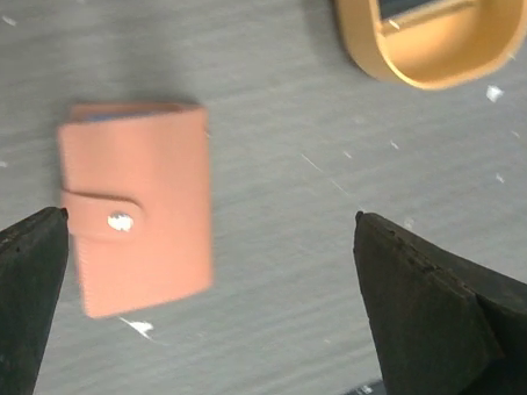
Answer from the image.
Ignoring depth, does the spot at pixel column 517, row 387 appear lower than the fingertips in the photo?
Yes
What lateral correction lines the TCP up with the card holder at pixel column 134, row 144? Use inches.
Left 1.6 in
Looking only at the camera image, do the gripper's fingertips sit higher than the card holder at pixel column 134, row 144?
No
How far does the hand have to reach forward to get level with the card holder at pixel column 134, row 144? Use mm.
87 mm
